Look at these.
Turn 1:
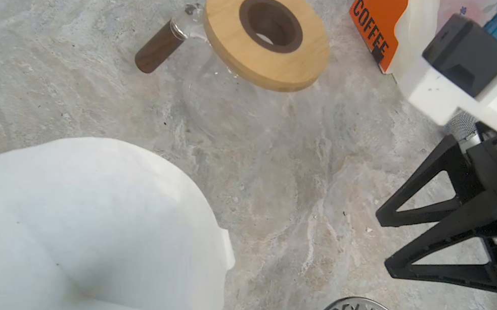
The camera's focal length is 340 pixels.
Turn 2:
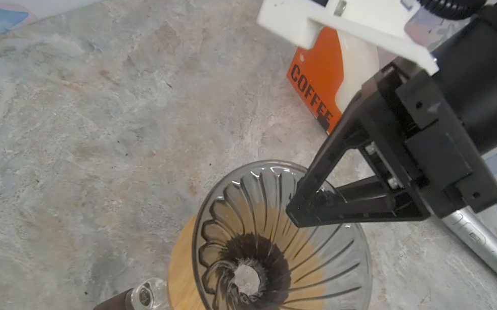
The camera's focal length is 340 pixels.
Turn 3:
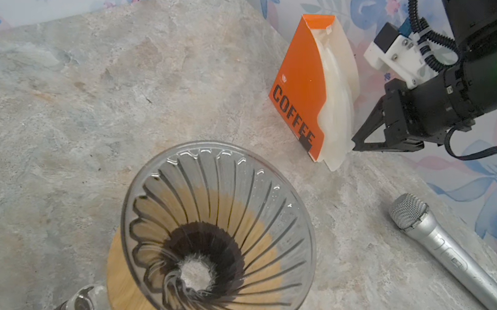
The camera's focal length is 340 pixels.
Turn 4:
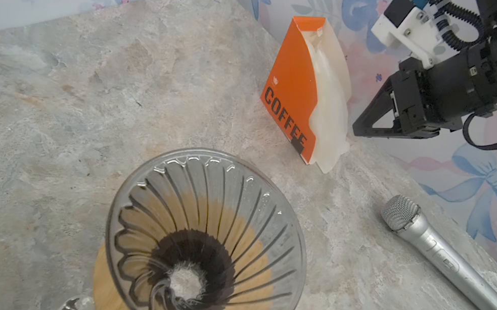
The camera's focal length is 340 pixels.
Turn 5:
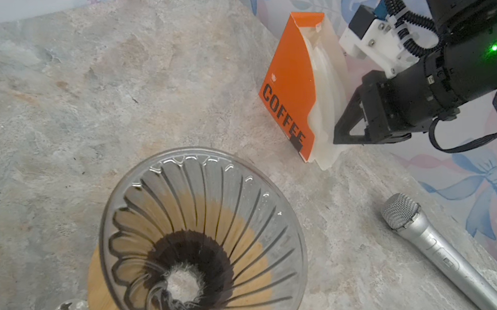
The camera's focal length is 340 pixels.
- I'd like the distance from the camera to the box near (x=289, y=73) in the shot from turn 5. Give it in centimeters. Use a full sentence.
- The estimated depth of the box near (x=289, y=73) in the shot from turn 5 from the camera is 46.4 centimetres.
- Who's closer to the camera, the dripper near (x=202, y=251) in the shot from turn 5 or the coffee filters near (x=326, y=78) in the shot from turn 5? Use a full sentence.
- Depth-wise, of the dripper near (x=202, y=251) in the shot from turn 5 and the coffee filters near (x=326, y=78) in the shot from turn 5, the nearer is the dripper.
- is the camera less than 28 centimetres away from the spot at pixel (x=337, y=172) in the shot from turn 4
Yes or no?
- no
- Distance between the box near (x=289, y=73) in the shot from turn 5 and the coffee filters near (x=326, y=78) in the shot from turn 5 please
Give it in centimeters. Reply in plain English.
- Straight-line distance, the box near (x=289, y=73) in the shot from turn 5 to the coffee filters near (x=326, y=78) in the shot from turn 5: 5.1 centimetres.
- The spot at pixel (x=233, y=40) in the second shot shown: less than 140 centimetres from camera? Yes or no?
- yes
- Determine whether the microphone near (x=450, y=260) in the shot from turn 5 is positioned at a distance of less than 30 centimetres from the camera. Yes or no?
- no
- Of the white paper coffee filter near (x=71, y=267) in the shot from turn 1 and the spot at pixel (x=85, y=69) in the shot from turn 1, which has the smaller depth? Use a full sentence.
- Of the white paper coffee filter near (x=71, y=267) in the shot from turn 1 and the spot at pixel (x=85, y=69) in the shot from turn 1, the lower depth value goes to the white paper coffee filter near (x=71, y=267) in the shot from turn 1.
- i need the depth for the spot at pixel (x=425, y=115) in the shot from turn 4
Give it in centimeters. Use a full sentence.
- The z-distance from the camera to the spot at pixel (x=425, y=115) in the shot from turn 4 is 34.2 centimetres.
